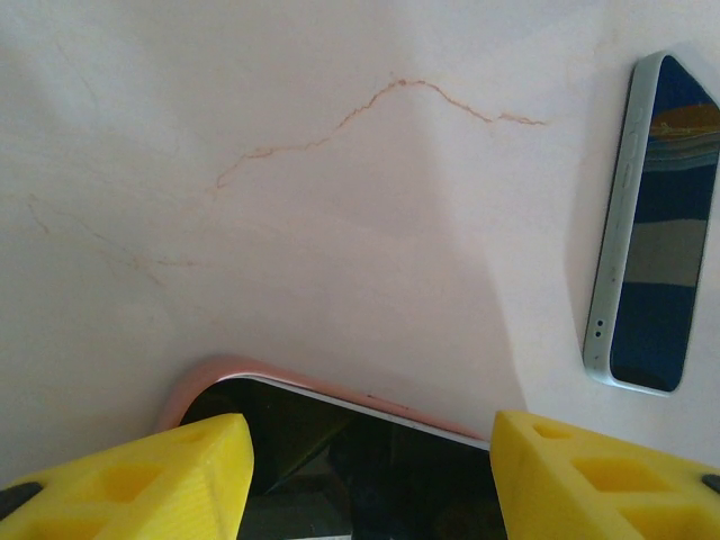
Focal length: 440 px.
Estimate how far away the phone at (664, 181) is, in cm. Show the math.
Actual size ≈ 14.8 cm
Edge pixels: (629, 387), (685, 66)
Size in the image = √((685 − 629)² + (387 − 66)²) = 326 px
Distance from the camera = focal length × actual size / size in the image = 440 × 14.8 / 326 = 20.0 cm
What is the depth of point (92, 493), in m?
0.07
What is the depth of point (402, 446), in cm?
12.6
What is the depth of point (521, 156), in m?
0.16
